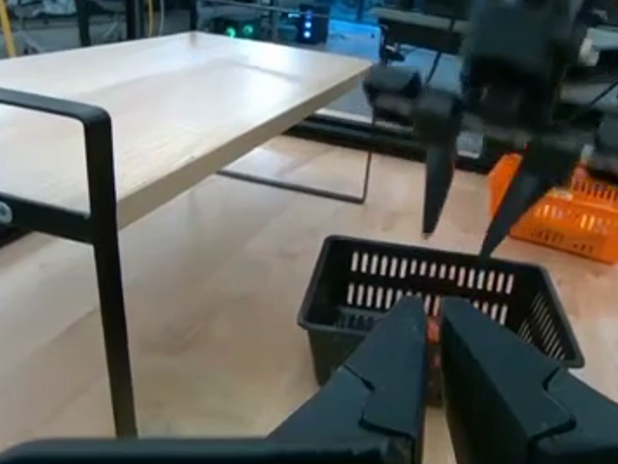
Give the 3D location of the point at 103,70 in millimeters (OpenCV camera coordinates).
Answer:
(-134, -106, 384)

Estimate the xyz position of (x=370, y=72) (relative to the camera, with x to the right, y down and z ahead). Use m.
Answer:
(0.040, -0.103, 0.359)

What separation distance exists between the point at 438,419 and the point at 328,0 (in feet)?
12.697

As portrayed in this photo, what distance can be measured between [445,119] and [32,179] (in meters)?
0.224

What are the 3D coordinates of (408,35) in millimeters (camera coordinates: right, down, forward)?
(209, -409, 1143)

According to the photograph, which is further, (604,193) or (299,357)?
(604,193)

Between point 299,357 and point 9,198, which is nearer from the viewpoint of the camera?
point 9,198

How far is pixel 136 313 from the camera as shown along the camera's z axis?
398mm

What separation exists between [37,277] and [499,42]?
35.4cm

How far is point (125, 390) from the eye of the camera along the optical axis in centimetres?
22.5

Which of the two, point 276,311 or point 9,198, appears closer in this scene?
point 9,198

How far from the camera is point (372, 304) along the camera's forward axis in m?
0.405

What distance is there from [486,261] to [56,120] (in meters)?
0.273

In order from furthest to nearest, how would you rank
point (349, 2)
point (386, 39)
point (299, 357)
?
point (349, 2) > point (386, 39) > point (299, 357)

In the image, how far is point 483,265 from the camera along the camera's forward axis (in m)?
0.382

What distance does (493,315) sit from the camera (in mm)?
391

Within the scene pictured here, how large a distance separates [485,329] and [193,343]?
307mm

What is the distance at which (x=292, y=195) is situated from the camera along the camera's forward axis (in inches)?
23.58

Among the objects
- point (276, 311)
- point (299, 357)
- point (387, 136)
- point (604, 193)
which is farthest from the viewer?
point (387, 136)

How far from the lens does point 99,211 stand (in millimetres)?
190

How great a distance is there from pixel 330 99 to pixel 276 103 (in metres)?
0.072

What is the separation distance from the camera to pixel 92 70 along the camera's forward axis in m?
0.380

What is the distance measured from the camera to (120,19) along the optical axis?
3672 mm
